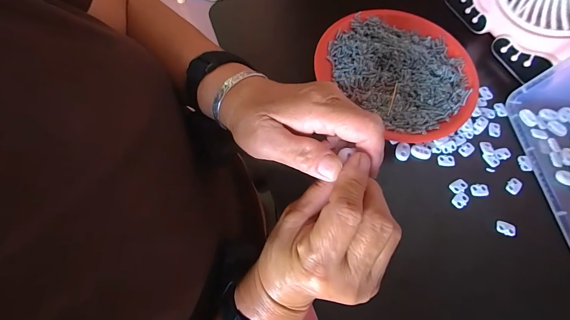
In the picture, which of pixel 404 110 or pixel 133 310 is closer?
pixel 133 310

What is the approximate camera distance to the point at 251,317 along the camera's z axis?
23.1 cm

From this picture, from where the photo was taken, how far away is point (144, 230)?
186mm

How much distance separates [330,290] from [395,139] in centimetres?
20.3

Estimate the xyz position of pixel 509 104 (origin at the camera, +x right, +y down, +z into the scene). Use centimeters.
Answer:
(28.2, -7.0, 36.2)

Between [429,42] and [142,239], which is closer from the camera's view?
[142,239]

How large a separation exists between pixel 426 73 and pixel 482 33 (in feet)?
0.430

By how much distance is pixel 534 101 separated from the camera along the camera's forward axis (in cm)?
35.2

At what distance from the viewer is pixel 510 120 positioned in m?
0.360

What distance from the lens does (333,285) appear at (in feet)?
0.547

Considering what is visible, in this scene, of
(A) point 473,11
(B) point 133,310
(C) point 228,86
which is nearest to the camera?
(B) point 133,310

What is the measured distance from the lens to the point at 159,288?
18.3cm

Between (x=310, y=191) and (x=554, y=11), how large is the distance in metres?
0.374

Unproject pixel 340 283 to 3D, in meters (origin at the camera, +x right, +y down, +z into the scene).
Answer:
(0.032, 0.072, 0.168)

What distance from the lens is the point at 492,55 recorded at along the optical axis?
0.404 metres

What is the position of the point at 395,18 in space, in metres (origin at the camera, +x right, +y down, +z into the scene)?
(0.149, -0.192, 0.389)

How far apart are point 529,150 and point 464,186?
0.327ft

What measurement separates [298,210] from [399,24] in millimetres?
322

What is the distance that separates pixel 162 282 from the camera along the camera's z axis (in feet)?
0.613

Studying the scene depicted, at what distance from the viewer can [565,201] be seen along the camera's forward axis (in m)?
0.317

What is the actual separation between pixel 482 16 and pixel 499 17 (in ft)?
0.068

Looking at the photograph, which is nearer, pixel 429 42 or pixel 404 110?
pixel 404 110

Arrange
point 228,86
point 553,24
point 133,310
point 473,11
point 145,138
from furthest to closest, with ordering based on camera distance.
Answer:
point 473,11 > point 553,24 > point 228,86 > point 145,138 > point 133,310
